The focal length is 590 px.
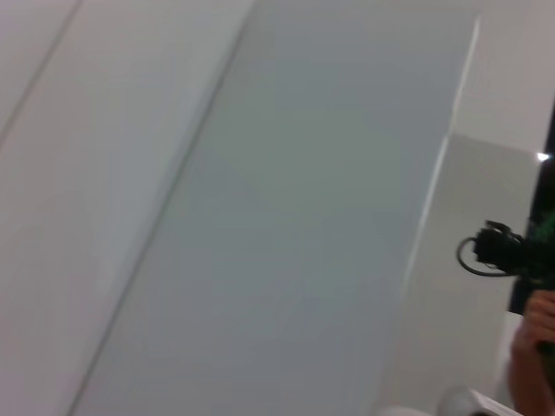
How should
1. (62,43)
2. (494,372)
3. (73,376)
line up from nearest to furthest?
(62,43) < (73,376) < (494,372)

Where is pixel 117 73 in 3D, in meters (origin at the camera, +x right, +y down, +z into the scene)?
(-0.193, -0.162, 0.714)

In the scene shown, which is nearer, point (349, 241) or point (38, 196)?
point (38, 196)

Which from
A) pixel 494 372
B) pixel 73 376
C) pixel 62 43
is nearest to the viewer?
pixel 62 43

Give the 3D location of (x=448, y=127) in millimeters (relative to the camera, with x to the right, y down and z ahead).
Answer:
(258, -121, 897)

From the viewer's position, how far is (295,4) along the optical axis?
1.004 meters

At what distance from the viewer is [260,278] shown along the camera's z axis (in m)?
0.859

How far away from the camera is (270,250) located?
0.870m

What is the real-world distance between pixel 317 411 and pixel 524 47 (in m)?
1.577

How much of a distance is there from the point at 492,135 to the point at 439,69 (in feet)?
3.249

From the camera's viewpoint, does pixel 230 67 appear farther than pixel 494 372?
No

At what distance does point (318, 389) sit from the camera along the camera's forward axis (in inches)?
31.53

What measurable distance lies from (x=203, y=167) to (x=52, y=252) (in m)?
0.301

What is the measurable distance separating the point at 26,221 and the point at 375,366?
18.76 inches

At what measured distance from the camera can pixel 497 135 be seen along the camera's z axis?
6.013 feet

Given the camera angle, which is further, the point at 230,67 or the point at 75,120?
the point at 230,67

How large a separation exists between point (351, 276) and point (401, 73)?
33.7cm

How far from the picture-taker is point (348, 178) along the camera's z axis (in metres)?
0.889

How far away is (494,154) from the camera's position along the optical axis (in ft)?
5.948

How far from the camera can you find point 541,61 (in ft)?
6.282

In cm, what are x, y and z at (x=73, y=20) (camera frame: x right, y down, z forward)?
(-21.0, -19.3, 61.4)

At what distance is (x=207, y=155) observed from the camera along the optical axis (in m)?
0.930

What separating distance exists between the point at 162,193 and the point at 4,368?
0.343 meters
